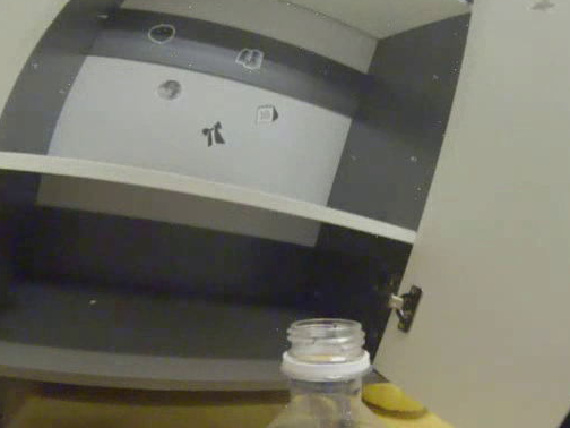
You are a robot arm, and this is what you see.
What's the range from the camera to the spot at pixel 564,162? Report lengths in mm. 270 millimeters
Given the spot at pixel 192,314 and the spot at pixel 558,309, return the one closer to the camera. the spot at pixel 558,309
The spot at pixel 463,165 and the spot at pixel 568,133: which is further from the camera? the spot at pixel 463,165
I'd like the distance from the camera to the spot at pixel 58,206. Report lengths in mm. 500 millimeters
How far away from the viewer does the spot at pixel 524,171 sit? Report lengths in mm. 315 millimeters
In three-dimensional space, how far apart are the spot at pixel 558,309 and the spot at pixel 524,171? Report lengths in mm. 165 millimeters
